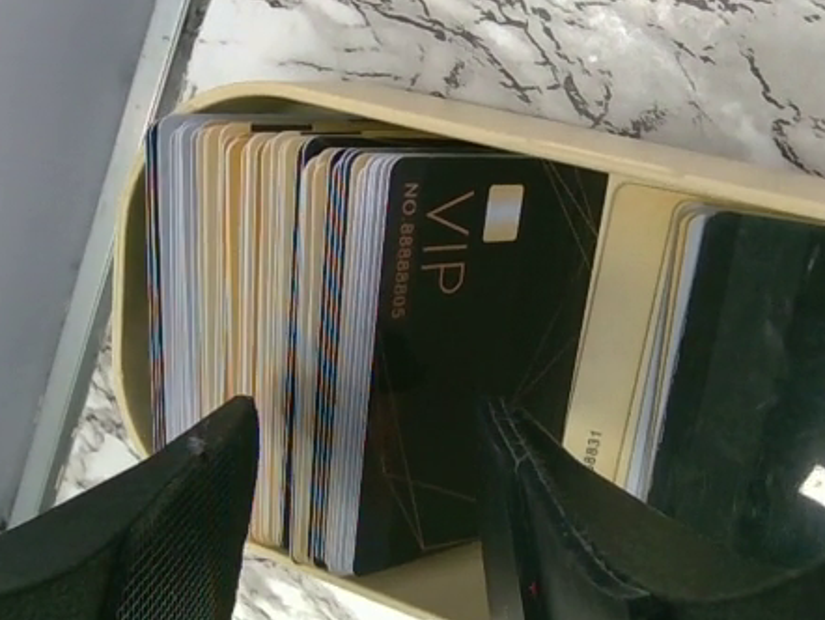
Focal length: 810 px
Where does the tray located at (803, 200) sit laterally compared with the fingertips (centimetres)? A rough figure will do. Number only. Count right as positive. 7
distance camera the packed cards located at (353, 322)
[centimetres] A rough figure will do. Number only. 15
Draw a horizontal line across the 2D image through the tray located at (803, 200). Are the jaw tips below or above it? below
